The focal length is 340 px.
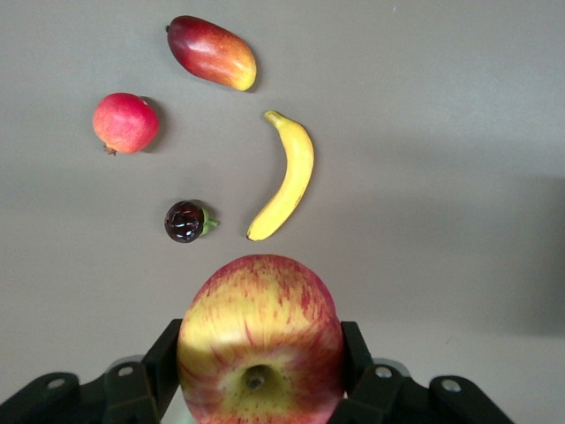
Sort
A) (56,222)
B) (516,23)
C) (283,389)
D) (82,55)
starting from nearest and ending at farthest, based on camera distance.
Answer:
(283,389) < (516,23) < (82,55) < (56,222)

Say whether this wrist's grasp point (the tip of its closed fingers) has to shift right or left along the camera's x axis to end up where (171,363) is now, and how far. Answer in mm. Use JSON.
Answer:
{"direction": "left", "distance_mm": 34}

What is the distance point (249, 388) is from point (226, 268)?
0.162 ft

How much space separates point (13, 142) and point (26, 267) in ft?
0.685

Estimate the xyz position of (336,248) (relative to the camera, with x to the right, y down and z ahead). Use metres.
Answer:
(0.082, 0.052, 0.545)

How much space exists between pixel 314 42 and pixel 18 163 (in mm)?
478

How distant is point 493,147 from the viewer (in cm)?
49.0

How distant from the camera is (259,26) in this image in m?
0.455

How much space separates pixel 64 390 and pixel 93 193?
1.639 ft

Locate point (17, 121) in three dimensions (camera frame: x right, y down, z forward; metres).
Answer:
(-0.397, -0.140, 0.502)

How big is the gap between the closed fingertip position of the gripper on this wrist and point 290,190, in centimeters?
33.3

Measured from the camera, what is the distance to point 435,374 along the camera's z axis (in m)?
0.611

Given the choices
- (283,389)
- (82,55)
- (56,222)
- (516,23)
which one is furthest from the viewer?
(56,222)

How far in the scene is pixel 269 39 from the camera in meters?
0.459

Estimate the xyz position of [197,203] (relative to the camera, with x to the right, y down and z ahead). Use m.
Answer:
(-0.137, -0.019, 0.532)

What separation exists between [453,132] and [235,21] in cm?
33.9

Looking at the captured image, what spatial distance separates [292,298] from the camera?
130mm

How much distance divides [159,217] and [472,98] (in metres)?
0.494

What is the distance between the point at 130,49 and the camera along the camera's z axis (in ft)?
1.536

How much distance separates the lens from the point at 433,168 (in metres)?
0.502

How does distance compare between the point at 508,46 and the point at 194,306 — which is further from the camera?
the point at 508,46

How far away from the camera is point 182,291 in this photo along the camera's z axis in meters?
0.578

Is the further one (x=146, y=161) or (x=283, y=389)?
(x=146, y=161)

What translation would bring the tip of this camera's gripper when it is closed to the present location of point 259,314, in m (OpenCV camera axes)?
(0.001, -0.026, -0.039)

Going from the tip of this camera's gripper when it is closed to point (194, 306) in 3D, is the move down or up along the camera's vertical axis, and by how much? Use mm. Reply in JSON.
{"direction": "up", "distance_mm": 26}

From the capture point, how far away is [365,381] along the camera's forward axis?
0.350 feet

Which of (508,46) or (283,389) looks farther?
(508,46)
